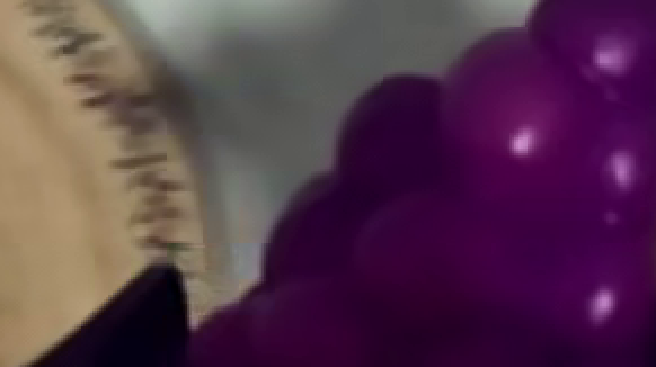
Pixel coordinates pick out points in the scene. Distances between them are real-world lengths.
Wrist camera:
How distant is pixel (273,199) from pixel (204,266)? Approximately 1.5 inches
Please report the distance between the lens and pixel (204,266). Approximately 13.6 inches
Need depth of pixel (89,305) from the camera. Approximately 14.3 inches
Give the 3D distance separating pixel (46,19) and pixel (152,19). Approximately 1.8 inches
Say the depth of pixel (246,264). Approximately 14.0 inches
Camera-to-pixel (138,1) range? Approximately 13.5 inches
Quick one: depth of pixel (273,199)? Approximately 13.8 inches
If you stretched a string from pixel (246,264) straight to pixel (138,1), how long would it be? Approximately 4.5 inches
